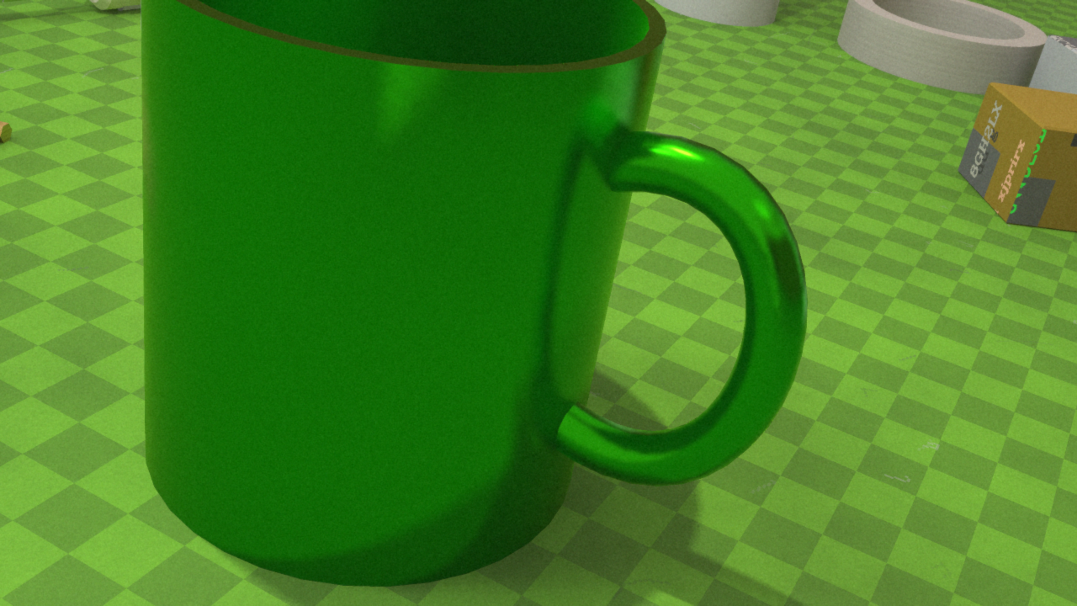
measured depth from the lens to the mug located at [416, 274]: 17 cm
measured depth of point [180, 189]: 18 cm
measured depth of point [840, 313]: 33 cm
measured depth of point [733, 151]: 43 cm
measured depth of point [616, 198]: 19 cm
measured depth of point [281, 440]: 19 cm
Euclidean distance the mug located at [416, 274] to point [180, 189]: 4 cm
